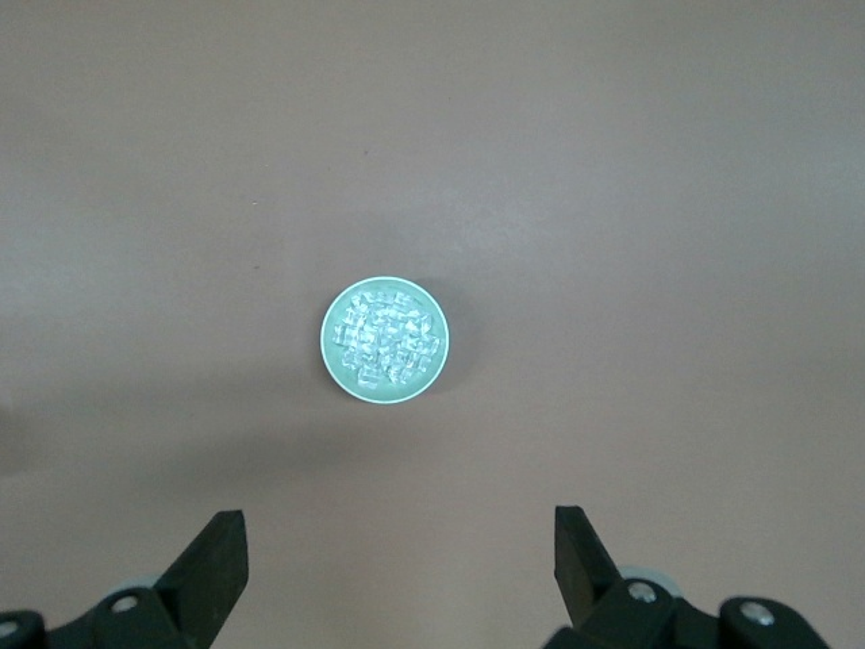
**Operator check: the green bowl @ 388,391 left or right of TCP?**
left

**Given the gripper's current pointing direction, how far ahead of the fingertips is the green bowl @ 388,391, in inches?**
approximately 16 in

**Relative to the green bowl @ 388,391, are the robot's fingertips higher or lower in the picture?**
lower

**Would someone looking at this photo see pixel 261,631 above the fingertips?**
no

